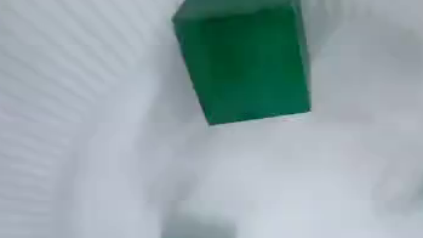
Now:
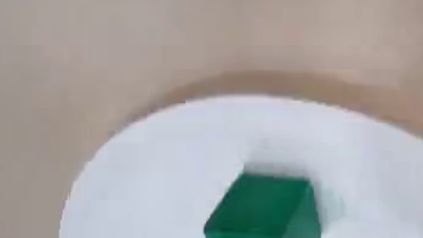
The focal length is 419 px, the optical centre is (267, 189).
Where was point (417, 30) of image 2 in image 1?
out of view
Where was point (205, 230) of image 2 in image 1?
[195, 33]
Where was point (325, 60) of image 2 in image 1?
out of view
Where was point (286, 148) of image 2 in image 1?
out of view
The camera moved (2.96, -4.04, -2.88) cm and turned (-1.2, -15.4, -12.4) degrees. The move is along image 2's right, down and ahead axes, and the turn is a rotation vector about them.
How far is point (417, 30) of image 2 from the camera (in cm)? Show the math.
Same point in image 1: out of view, so can't triangulate
Estimated depth ≈ 9.5 cm
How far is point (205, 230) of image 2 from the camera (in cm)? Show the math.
Same point in image 1: (195, 33)
Lens distortion: small
Corrected for the turn = (195, 33) rotated by (1.2, 15.4, 12.4) degrees = (344, 23)
Shift in y = 23 - 230 = -207 px
Pixels from centre = 23 - 189 = -166 px
Depth = (focal length * move down - pixels from centre * move ahead) / shift = (419 * (-4.04) - (-166) * (-2.88)) / (-207) = (-1692.76 - 478.08) / (-207) = -2170.84 / (-207) = 10.5 cm
